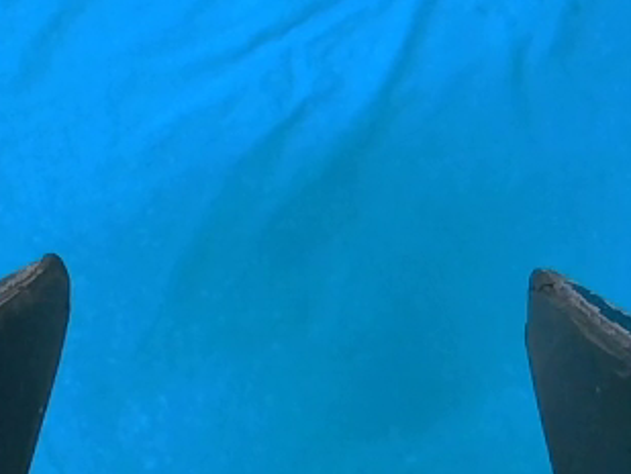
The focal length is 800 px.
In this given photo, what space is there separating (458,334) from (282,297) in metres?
0.08

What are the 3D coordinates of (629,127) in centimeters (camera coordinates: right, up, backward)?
(14.9, 5.2, -37.5)

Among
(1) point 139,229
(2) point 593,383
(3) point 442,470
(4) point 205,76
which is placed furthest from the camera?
(4) point 205,76

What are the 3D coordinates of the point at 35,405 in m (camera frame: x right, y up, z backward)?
(-0.047, -0.028, -0.137)

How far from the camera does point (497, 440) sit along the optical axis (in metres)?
0.33

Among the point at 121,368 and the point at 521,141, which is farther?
the point at 521,141

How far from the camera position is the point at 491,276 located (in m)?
0.35

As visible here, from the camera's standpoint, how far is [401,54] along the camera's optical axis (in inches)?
14.92

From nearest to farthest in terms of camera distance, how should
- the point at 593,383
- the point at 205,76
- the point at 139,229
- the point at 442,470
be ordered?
the point at 593,383 → the point at 442,470 → the point at 139,229 → the point at 205,76

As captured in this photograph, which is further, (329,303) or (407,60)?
(407,60)

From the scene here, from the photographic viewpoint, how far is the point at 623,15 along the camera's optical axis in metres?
0.39

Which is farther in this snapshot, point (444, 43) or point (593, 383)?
point (444, 43)

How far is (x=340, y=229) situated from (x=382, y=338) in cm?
5.0

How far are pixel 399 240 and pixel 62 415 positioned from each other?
0.16 meters

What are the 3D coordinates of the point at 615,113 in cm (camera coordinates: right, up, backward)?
(14.3, 5.9, -37.6)

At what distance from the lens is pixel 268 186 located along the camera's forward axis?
1.167 feet

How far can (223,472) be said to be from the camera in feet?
1.05

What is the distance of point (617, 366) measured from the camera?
103mm

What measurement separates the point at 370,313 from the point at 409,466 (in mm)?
64

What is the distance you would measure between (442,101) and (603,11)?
0.328ft

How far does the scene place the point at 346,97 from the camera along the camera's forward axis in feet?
1.22

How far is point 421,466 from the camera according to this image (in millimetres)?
326

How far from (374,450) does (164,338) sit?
9.7 cm
